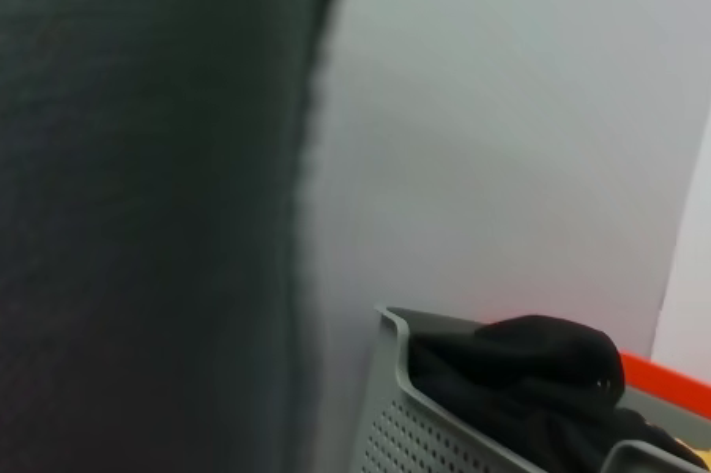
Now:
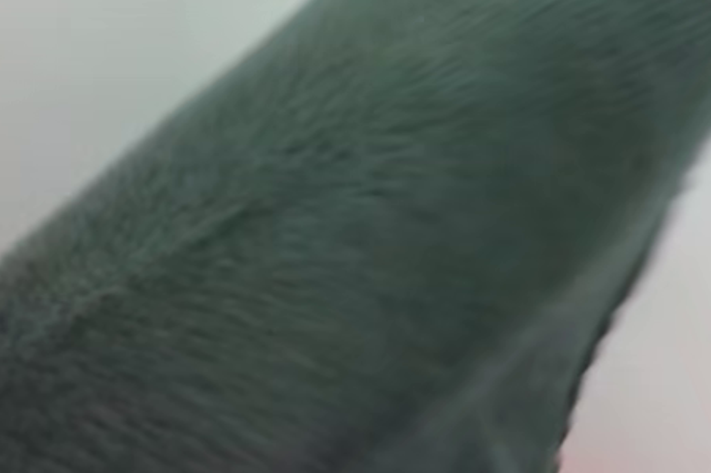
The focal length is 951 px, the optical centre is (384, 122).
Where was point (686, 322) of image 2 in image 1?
[532, 156]
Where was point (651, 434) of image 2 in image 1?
[535, 263]
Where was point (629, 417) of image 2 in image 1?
[511, 256]
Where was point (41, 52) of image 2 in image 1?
out of view
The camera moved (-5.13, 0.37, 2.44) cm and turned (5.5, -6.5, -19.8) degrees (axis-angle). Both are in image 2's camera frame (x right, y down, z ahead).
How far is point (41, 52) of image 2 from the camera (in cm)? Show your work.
Match in image 1: out of view, so can't triangulate
Depth by eye ≈ 66.1 cm
